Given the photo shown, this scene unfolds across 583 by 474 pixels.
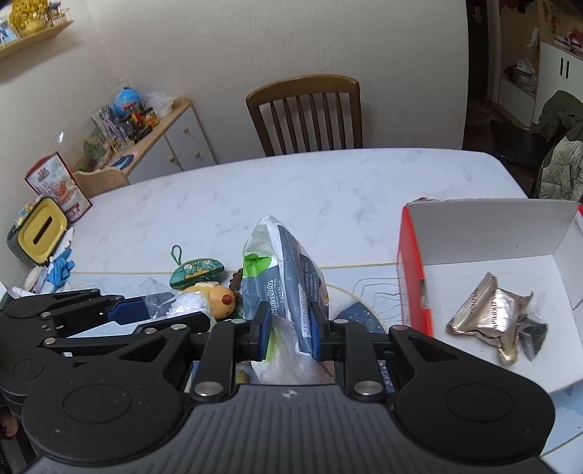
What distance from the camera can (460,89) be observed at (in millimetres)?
912

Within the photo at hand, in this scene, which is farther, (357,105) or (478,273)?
(357,105)

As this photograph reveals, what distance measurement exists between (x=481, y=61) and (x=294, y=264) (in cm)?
317.4

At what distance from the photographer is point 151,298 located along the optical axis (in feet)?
0.603

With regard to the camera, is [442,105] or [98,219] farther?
[442,105]

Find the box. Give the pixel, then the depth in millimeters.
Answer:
[485, 233], 274 millimeters

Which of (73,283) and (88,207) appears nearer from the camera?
(73,283)

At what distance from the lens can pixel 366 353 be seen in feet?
0.241

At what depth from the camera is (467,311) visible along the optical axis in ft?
0.852

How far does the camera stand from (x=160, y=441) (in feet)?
0.120

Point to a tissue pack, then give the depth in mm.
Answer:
[282, 277], 140 mm

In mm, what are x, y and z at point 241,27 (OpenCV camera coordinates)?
(-192, -871, 830)

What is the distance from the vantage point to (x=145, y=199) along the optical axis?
61.7 cm

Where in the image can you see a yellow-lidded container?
[40, 230]

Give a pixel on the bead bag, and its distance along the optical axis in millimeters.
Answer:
[175,301], 186 millimeters

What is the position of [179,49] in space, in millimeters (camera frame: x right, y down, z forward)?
(-478, -844, 895)

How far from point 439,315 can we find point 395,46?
1.073 metres

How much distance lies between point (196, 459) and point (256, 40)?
1212 mm

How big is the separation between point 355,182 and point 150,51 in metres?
1.139

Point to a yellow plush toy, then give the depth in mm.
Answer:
(217, 294), 327 mm

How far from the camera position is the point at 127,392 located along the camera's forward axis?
0.156ft

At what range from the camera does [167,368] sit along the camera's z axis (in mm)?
63
